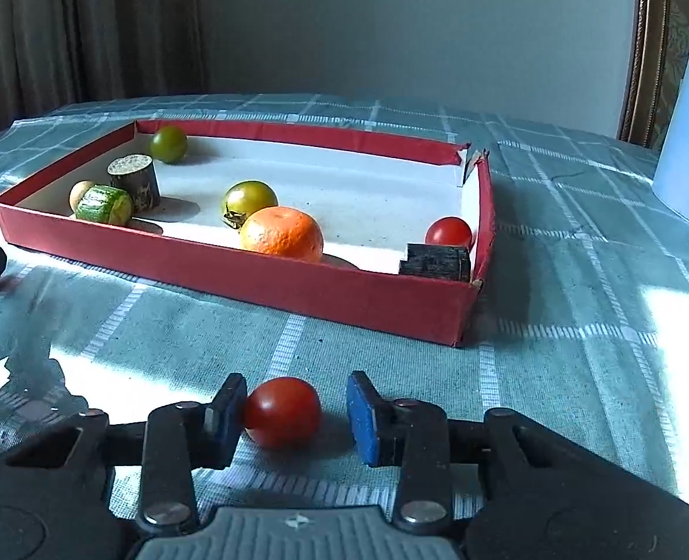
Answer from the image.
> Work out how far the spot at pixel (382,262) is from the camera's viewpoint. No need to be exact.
25 cm
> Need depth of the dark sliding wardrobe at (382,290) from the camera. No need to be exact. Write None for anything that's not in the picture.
None
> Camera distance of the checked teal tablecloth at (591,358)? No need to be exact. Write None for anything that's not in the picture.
19 cm
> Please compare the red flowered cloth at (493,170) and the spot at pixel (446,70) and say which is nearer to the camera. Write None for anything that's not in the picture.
None
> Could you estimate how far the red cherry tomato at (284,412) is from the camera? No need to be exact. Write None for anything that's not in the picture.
12 cm
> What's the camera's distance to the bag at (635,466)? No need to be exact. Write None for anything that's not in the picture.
None
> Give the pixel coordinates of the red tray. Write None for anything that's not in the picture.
(242,276)
